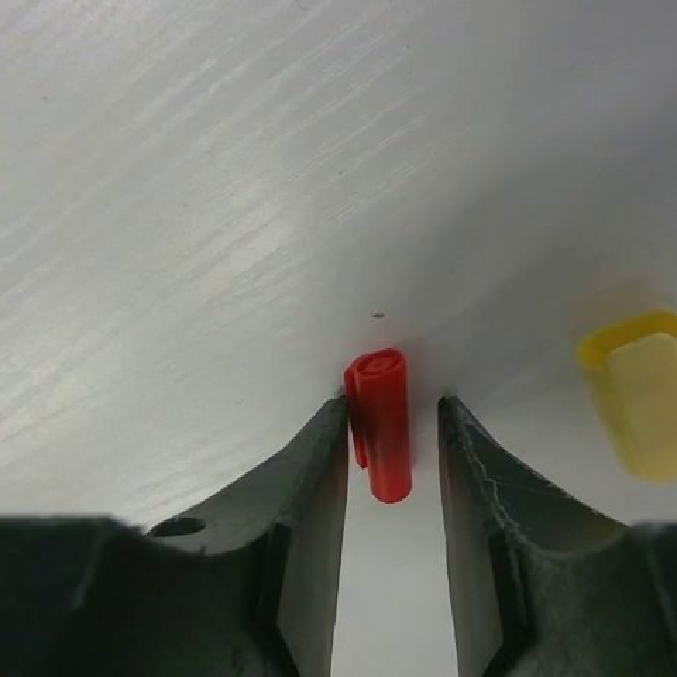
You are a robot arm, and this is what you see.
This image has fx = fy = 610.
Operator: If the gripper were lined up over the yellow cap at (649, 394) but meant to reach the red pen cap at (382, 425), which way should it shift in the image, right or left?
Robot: left
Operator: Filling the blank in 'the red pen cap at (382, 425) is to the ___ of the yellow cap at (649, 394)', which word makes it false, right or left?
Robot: right
